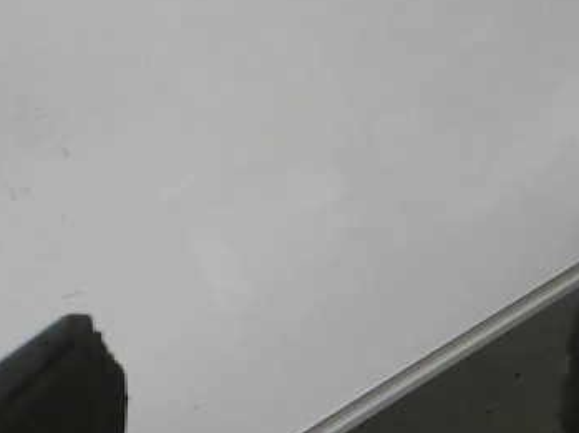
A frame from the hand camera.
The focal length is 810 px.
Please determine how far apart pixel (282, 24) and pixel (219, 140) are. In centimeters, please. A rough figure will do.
They're about 6 centimeters apart.
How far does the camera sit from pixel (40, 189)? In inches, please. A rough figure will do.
Roughly 14 inches from the viewpoint.
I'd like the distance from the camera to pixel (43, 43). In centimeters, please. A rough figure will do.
About 33 centimeters from the camera.
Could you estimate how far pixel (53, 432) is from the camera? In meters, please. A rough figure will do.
Somewhere near 0.10 meters.
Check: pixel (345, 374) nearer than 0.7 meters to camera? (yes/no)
Yes.
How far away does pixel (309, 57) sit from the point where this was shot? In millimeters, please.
Maybe 370 millimeters.
